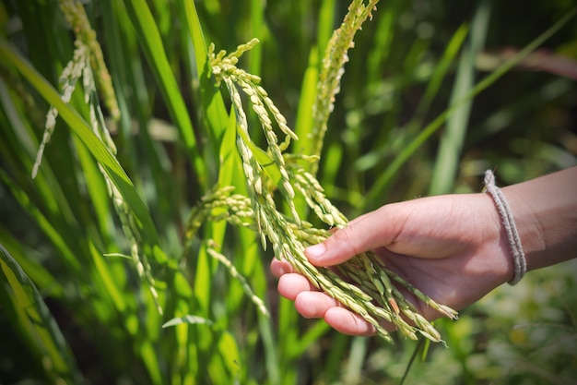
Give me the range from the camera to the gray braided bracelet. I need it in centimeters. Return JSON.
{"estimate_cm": 37.0}
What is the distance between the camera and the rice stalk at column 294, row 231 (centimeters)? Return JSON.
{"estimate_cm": 32.2}
